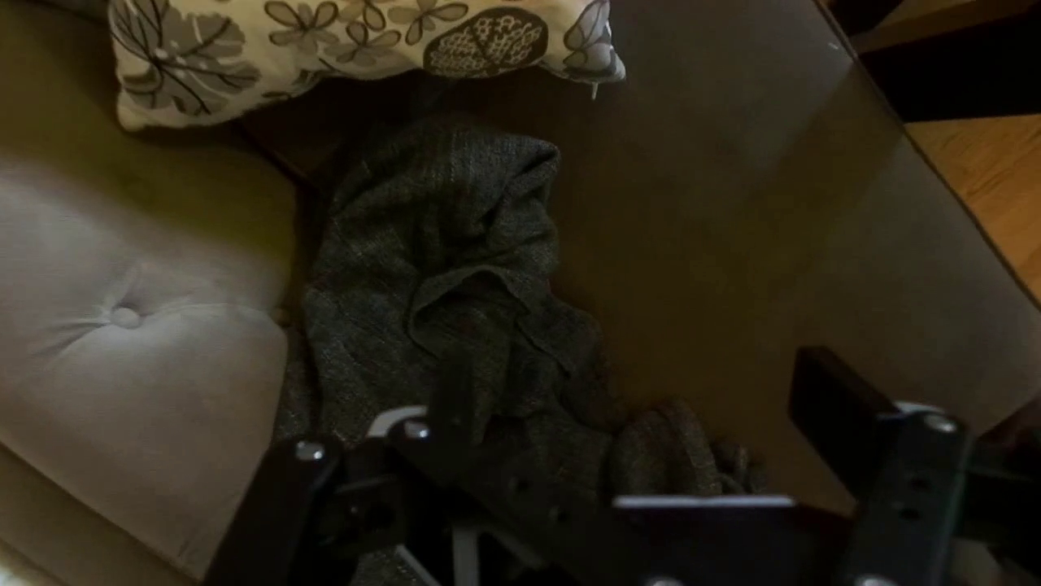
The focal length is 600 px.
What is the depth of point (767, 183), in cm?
64.8
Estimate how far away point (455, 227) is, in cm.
56.7
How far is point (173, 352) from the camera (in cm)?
44.0
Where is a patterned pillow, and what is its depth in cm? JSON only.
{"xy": [367, 50], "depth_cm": 46.5}
